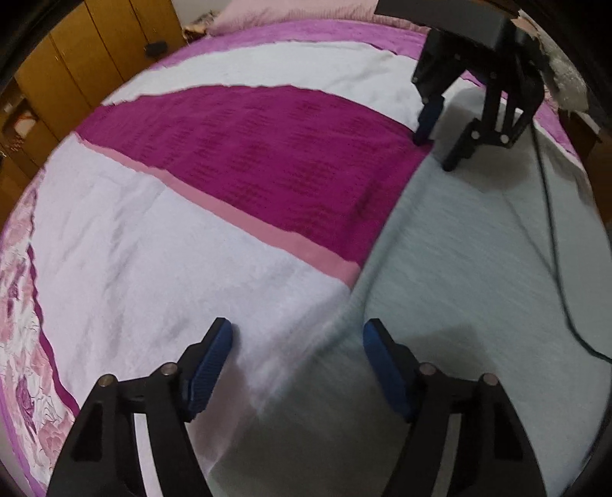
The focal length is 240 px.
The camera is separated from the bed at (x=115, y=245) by 0.154 metres.
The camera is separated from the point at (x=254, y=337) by 0.113 metres.
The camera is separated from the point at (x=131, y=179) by 0.193 metres.
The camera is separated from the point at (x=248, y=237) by 0.140 metres.
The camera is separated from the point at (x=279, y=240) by 0.137 metres.
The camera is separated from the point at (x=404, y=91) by 0.208 metres.
